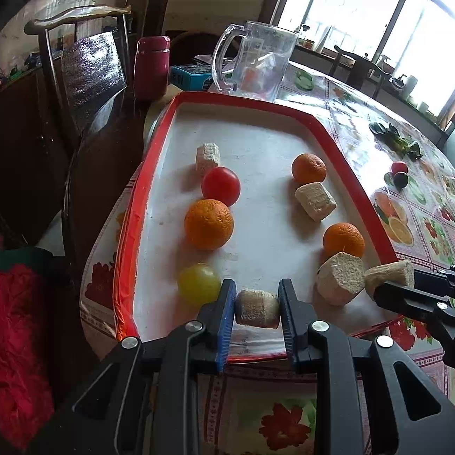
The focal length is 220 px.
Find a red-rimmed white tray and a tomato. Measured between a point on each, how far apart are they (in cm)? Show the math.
Red-rimmed white tray: pixel (275, 242), depth: about 17.1 cm
Tomato: pixel (221, 183), depth: about 15.6 cm
Gap in the image plane: about 6.0 cm
Depth gap = 17.1 - 15.6 = 1.5 cm
Total distance = sqrt(gap in the image plane^2 + depth gap^2) = sqrt(6.0^2 + 1.5^2) = 6.2 cm
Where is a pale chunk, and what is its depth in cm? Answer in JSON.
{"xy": [340, 278], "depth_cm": 13.3}
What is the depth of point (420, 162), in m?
0.43
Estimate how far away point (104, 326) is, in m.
0.11
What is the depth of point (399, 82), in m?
1.14
